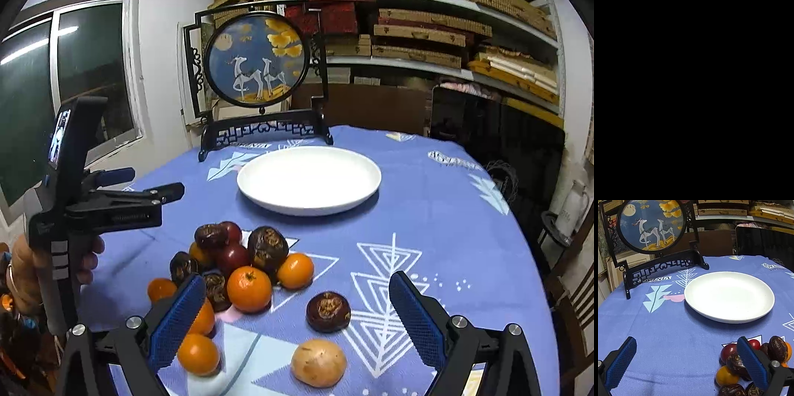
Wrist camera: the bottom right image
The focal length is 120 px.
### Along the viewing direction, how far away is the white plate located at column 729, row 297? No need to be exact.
About 0.35 metres.

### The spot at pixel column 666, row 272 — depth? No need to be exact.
It's about 0.56 metres away.

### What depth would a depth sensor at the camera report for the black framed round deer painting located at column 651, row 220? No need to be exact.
It's 0.41 metres away.

